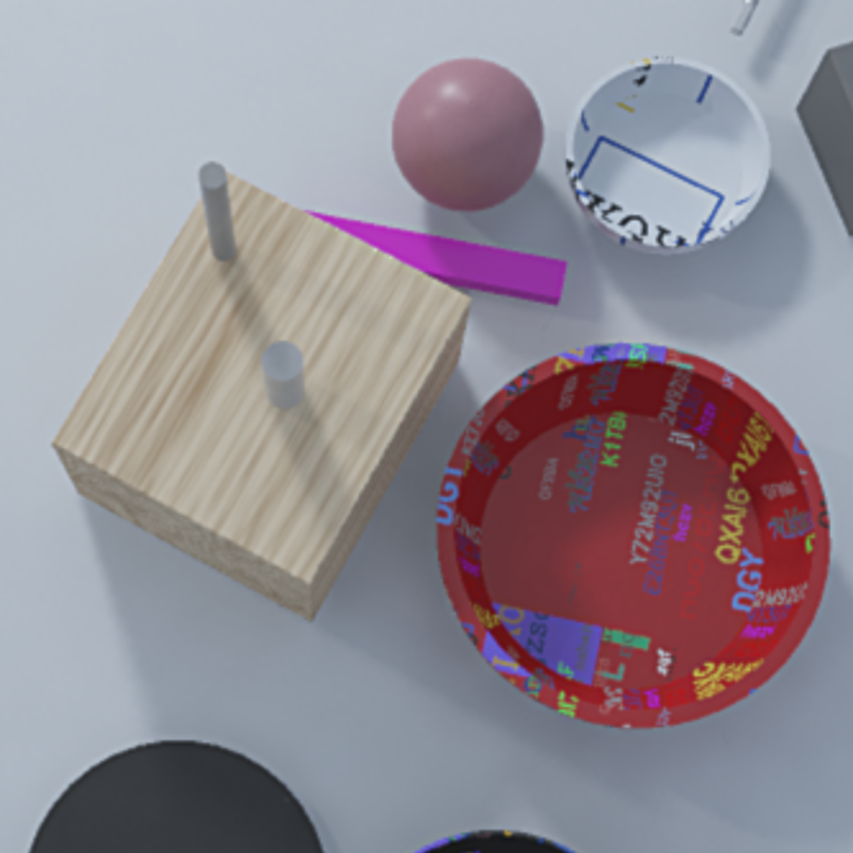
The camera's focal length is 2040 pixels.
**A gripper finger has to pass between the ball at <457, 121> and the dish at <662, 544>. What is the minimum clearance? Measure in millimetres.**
54

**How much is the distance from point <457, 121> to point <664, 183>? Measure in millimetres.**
79

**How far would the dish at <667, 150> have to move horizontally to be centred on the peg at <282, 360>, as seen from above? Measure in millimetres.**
146

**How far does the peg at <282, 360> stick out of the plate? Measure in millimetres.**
28

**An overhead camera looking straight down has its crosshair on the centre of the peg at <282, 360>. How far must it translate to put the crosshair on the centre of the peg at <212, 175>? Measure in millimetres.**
45

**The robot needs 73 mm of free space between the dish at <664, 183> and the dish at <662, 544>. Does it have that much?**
nope

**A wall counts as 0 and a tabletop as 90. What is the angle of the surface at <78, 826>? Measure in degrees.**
90

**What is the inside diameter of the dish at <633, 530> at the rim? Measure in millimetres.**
103

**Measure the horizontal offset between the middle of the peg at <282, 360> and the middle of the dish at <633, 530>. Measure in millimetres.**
105

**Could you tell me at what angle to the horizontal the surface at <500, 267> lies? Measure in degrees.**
0

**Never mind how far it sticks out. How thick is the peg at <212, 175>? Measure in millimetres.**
7

